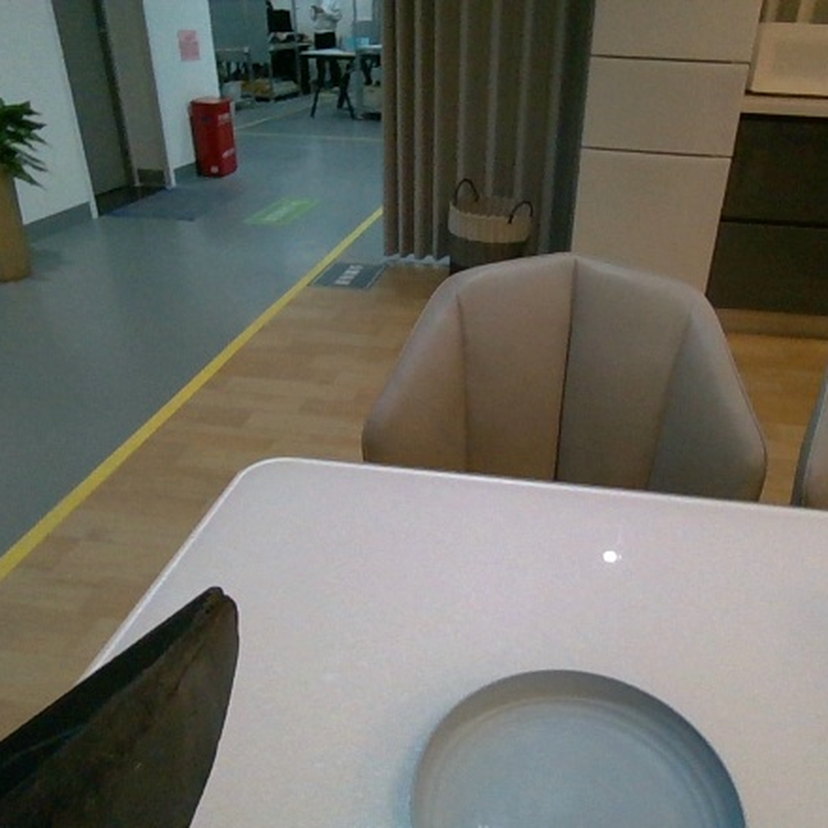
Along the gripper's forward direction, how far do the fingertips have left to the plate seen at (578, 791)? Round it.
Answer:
22 cm
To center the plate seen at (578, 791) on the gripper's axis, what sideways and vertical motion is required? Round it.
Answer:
right 6 cm / down 34 cm
